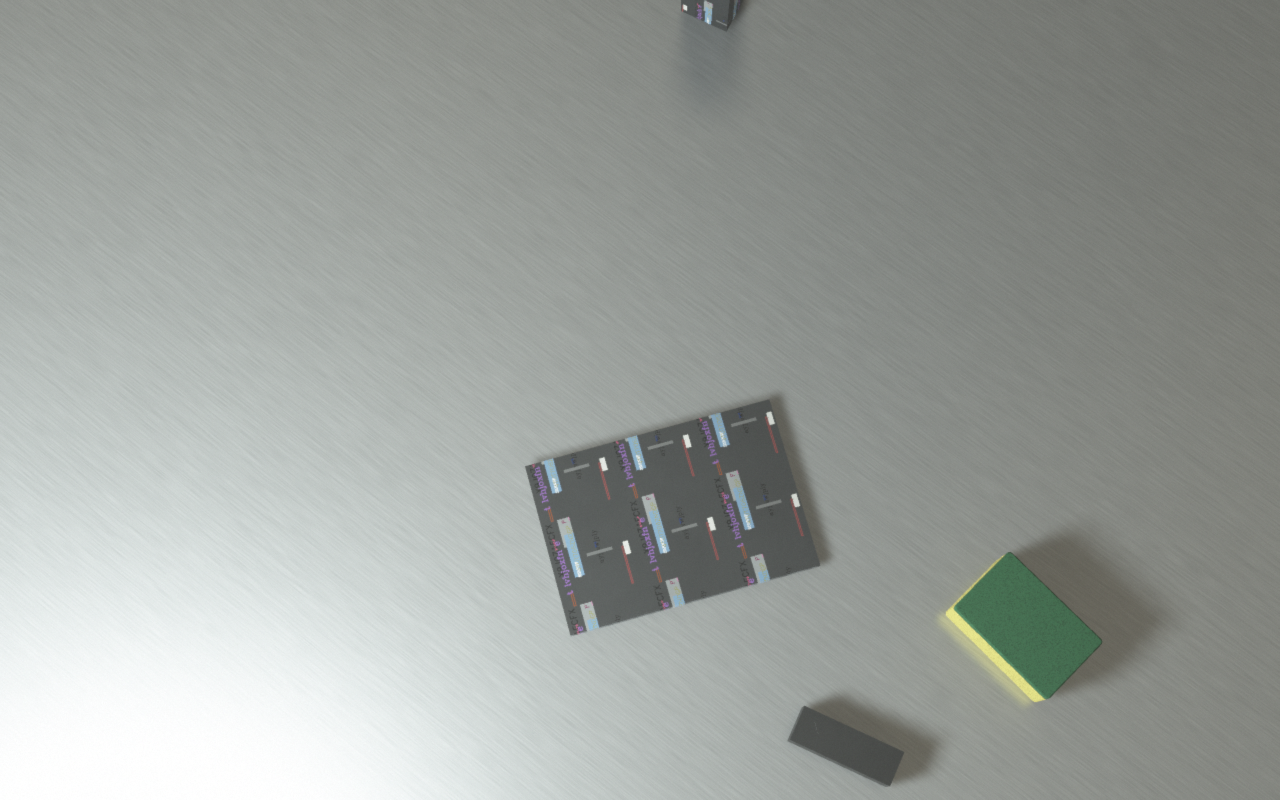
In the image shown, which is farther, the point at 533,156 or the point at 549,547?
the point at 533,156

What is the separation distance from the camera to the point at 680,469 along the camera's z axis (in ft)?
4.187

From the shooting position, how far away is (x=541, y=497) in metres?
1.272

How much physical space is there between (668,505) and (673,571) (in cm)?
5.1

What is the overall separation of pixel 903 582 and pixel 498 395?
346mm

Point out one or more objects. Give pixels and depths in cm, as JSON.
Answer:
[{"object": "sponge", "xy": [1024, 628], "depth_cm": 121.4}, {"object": "block", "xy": [845, 746], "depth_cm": 121.0}]

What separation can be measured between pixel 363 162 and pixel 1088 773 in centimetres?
74.0

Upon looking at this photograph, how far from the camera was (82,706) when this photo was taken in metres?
1.245

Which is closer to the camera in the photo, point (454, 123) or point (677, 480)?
point (677, 480)

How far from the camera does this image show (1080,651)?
121.0 cm

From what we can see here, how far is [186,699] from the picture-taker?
4.087 feet

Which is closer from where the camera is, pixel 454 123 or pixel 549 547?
pixel 549 547

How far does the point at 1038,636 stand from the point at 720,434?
0.923ft

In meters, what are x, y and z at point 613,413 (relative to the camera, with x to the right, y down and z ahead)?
(-0.021, 0.011, 1.297)

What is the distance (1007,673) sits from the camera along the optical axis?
1238mm

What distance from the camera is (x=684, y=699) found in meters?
1.243

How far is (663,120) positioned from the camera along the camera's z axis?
1.355 meters

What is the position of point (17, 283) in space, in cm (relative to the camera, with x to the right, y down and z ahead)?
(-49.8, -9.3, 132.5)
